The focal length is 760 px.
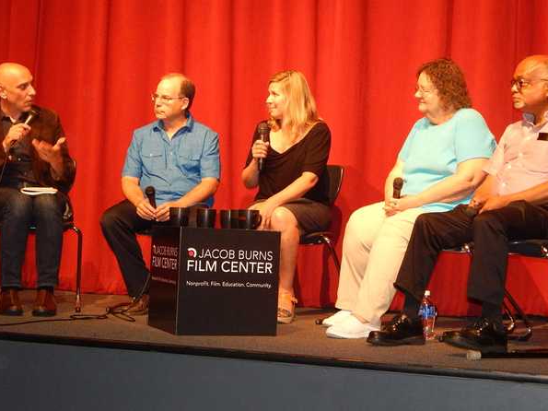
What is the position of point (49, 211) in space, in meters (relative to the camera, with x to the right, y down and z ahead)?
(-1.05, 0.03, 3.52)

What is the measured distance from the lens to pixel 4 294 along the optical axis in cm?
342

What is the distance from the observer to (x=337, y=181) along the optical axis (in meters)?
3.84

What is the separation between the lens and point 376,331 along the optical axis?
2.84 m

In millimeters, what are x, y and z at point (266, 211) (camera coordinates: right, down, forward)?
(-34, 28, 3486)

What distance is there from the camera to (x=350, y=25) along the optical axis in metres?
4.25

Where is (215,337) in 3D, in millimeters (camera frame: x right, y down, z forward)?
(-227, 509, 2906)

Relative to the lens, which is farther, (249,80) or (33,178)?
(249,80)

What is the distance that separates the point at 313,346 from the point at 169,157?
1.55 meters

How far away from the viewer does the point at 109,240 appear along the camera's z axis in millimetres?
3679

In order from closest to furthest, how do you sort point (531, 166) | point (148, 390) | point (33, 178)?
point (148, 390)
point (531, 166)
point (33, 178)

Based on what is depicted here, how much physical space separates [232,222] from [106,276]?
1.85 metres

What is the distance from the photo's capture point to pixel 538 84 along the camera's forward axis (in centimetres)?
306

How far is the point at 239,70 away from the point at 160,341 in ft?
7.39

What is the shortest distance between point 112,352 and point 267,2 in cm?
259

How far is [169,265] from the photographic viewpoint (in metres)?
3.06

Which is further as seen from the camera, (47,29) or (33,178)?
(47,29)

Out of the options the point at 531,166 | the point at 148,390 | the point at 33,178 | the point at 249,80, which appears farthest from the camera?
the point at 249,80

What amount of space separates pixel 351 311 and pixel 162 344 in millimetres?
984

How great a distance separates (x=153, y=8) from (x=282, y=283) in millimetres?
2192

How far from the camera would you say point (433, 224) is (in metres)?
2.91

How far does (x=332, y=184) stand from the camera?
3856mm

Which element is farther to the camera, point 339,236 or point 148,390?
point 339,236
